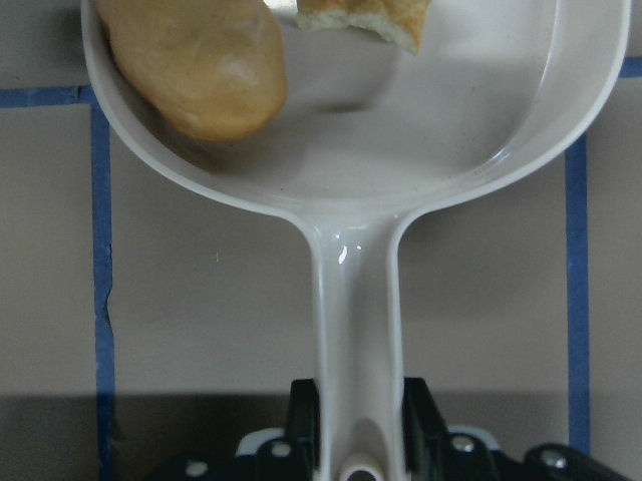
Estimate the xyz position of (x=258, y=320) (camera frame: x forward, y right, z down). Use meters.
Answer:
(0.237, -0.033, 0.041)

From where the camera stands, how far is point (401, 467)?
0.137 m

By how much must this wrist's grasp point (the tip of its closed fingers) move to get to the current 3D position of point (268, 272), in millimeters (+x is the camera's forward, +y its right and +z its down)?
(77, -40, -42)

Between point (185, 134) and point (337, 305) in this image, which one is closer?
point (337, 305)

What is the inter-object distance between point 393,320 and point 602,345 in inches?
5.56

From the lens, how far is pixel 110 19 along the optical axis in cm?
17.6

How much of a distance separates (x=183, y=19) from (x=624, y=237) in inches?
8.65

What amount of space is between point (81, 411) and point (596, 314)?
0.266 meters

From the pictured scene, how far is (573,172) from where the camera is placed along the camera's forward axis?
0.228 m

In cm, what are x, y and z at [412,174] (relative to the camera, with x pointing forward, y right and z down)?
(20.5, 3.9, -2.9)

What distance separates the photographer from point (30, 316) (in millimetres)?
246

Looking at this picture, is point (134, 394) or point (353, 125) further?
point (134, 394)

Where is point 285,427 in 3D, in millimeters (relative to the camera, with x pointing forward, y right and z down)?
(127, -10, 51)

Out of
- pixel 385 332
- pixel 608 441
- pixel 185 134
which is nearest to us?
pixel 385 332

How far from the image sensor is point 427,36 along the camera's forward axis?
21.1cm

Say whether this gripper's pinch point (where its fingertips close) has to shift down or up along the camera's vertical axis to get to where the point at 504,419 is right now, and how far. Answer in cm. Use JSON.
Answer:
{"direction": "down", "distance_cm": 3.1}

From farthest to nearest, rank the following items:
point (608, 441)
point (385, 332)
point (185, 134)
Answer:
1. point (608, 441)
2. point (185, 134)
3. point (385, 332)

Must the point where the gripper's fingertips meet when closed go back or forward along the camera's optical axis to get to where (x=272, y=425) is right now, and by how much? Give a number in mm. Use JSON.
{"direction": "forward", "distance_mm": 77}

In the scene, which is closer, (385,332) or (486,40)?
(385,332)

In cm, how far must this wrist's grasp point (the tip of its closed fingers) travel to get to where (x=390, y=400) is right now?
2.1

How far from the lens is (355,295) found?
0.515ft

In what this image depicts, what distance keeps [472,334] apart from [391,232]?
0.103m

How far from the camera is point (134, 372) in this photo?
0.794 feet

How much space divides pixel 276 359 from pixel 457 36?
17.6 centimetres

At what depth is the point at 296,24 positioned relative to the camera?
213 millimetres

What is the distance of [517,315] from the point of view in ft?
0.755

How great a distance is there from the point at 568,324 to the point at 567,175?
7.3cm
